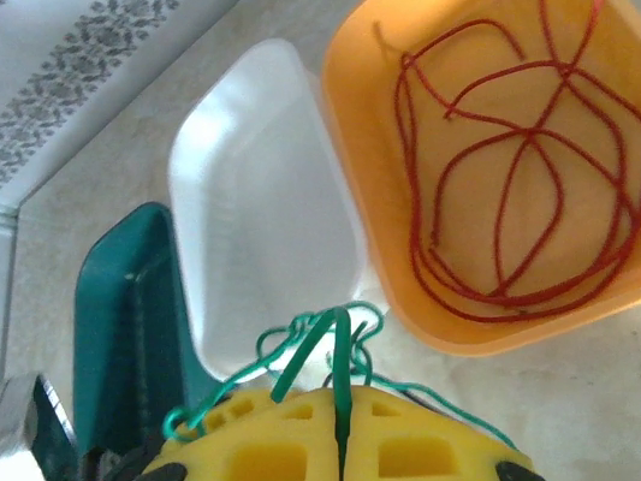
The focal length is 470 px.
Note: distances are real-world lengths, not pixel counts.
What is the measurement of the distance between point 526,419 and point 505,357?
0.112ft

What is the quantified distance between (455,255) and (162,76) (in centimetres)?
47.2

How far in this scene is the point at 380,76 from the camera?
1.158 feet

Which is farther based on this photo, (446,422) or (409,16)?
(409,16)

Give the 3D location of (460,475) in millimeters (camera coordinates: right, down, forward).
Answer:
(18, 31, 62)

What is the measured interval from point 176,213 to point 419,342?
221 mm

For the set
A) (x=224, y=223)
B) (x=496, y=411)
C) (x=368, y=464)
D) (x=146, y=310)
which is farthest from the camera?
(x=146, y=310)

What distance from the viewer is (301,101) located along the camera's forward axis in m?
0.399

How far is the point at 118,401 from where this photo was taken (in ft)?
1.503

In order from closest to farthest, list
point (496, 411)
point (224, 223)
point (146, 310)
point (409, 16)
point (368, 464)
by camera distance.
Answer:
1. point (368, 464)
2. point (496, 411)
3. point (409, 16)
4. point (224, 223)
5. point (146, 310)

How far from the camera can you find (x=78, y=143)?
2.382 ft

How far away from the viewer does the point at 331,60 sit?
1.060 feet

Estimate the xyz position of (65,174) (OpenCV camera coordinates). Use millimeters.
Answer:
(-393, -101, 733)

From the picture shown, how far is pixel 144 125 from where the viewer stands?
607 millimetres

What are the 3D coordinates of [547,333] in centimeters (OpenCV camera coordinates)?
(9.9, 4.0, 20.2)

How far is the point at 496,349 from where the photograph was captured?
21.4 centimetres

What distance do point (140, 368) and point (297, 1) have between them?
40.2 centimetres

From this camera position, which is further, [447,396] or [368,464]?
[447,396]

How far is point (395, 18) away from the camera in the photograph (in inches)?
12.83

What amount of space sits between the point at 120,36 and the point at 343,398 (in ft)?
2.008

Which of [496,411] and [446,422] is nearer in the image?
[446,422]

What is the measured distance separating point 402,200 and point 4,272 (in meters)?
0.794

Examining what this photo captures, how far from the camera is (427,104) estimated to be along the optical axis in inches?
13.32
